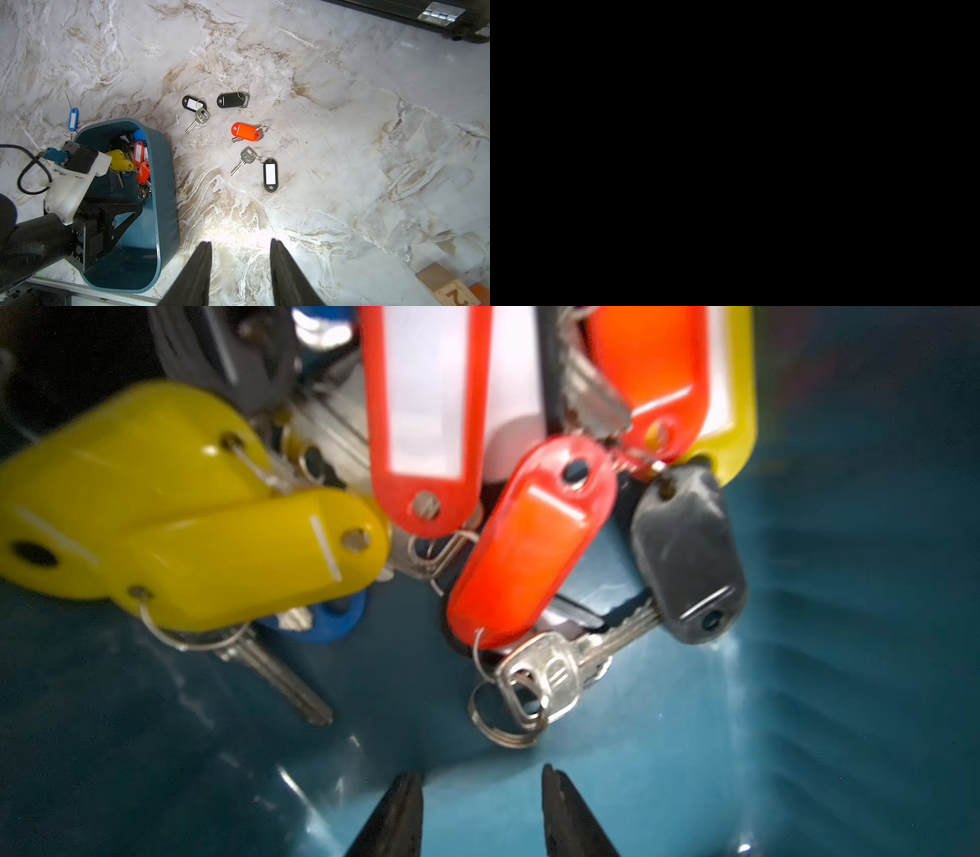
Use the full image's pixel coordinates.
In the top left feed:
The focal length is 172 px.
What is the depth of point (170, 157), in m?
0.30
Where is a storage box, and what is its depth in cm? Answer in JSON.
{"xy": [162, 185], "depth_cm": 26.7}
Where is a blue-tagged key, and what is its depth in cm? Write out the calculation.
Pixel: (72, 119)
Edges: (71, 131), (75, 108)
Span in pixels = √((75 − 71)² + (131 − 108)²) = 23 px
True span ≈ 4.9 cm
Distance = focal length × true span / span in pixels = 172 × 4.9 / 23 = 36.6 cm
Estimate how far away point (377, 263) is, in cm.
23.2
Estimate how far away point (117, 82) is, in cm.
34.9
